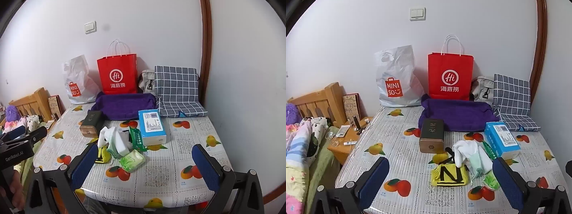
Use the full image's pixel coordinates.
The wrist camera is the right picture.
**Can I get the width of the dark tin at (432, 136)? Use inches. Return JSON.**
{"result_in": 3.1}

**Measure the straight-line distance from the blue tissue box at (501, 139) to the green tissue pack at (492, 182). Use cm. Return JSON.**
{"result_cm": 16.4}

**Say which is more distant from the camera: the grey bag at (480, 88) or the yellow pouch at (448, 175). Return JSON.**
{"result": "grey bag"}

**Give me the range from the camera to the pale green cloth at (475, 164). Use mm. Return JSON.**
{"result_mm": 322}

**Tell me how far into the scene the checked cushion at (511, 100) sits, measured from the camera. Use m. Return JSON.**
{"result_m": 0.595}

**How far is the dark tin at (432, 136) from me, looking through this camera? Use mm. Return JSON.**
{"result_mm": 400}

